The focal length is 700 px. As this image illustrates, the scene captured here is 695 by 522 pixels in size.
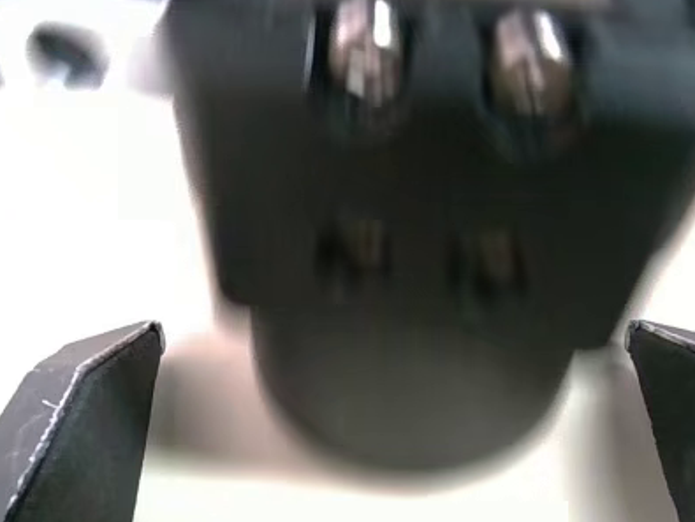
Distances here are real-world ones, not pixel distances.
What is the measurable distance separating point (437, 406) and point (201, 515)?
0.110ft

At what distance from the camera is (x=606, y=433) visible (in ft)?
0.32

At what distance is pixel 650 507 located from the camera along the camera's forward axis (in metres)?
0.09

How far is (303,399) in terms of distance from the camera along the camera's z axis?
8.9cm

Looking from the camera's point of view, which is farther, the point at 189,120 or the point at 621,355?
the point at 621,355

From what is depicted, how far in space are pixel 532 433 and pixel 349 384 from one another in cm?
3.0

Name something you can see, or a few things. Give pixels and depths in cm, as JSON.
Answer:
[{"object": "block", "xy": [431, 232], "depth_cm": 5.3}]

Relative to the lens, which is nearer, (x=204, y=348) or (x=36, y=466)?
(x=36, y=466)

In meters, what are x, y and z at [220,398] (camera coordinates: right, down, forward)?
(-0.018, 0.020, 0.099)

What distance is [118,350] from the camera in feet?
0.28

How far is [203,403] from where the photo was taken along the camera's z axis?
9.9 centimetres

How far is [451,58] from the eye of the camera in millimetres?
47

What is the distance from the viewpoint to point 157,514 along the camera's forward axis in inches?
3.44

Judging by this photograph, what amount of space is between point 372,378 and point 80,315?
0.178 feet

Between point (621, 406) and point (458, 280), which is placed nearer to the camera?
point (458, 280)

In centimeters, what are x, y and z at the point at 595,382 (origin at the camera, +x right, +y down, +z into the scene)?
(3.7, 1.8, 10.2)

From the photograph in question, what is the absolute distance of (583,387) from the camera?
0.334 ft
